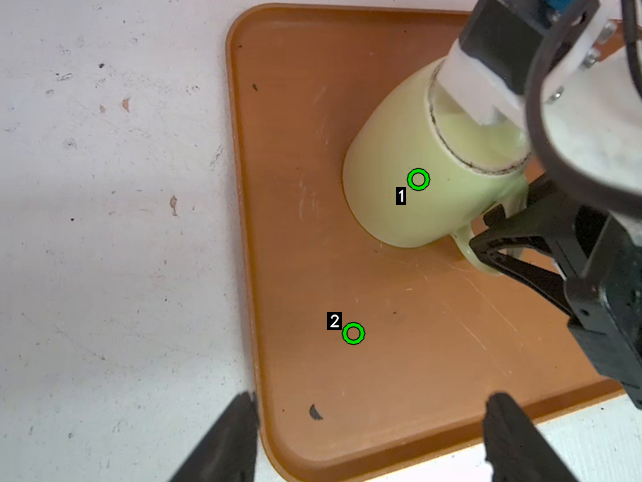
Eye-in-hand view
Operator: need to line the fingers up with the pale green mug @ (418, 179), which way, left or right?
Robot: Right
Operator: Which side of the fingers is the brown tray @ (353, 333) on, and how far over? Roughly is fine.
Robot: Left by 1 cm
